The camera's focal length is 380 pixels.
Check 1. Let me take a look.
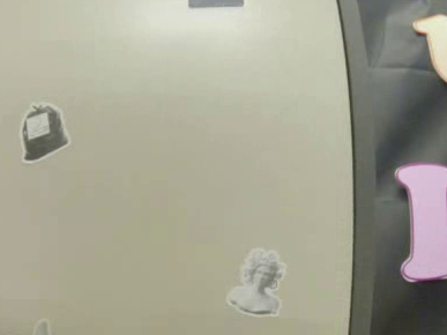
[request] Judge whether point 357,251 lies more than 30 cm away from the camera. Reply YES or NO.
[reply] NO
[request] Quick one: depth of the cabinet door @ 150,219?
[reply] 20.9 cm
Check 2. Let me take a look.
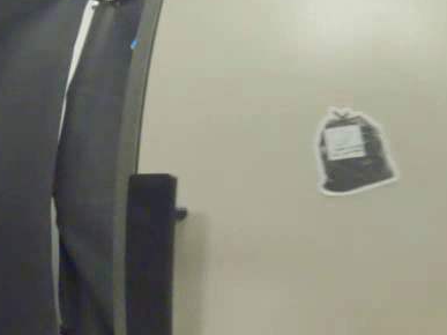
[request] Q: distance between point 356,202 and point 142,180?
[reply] 10.7 cm
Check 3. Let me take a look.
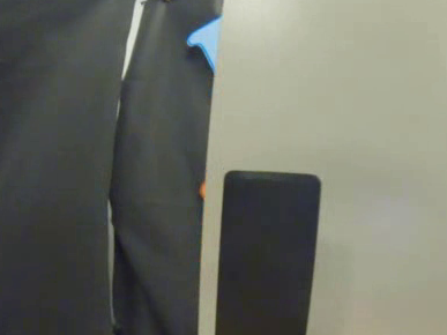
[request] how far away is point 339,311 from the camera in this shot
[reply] 14.4 cm
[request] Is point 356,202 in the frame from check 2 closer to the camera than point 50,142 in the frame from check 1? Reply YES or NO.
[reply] YES
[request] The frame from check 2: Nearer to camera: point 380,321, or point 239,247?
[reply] point 380,321
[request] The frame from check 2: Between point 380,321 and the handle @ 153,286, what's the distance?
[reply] 11.9 cm
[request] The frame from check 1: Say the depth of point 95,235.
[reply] 21.0 cm
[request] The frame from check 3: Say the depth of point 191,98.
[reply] 83.7 cm
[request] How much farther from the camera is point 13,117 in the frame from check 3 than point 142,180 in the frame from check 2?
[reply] 69.3 cm
